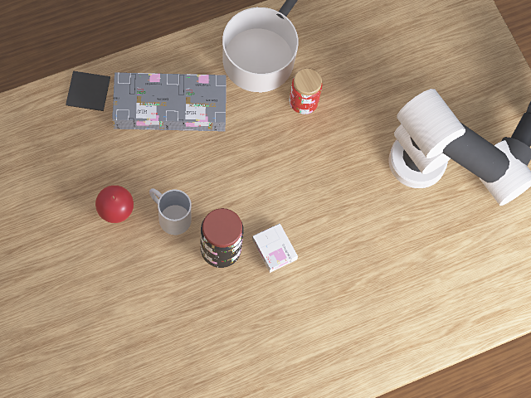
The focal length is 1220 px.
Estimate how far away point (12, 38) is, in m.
3.77
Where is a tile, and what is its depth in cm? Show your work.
Pixel: (88, 90)
Edges: (69, 88), (106, 93)
Size in the image = sqrt((106 - 69)^2 + (93 - 88)^2) = 37 px
Real size ≈ 8.6 cm
Depth = focal length * real size / size in the image = 1220 * 8.6 / 37 = 283.6 cm
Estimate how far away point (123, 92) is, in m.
2.71
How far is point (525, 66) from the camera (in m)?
2.84
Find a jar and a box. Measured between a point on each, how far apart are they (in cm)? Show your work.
Jar: at (221, 238), depth ≈ 249.8 cm
Box: at (169, 102), depth ≈ 270.6 cm
Gap across the image ≈ 32.0 cm
Depth gap = 270.6 - 249.8 = 20.8 cm
Straight-line distance = sqrt(gap across the image^2 + depth gap^2) = sqrt(32.0^2 + 20.8^2) = 38.2 cm
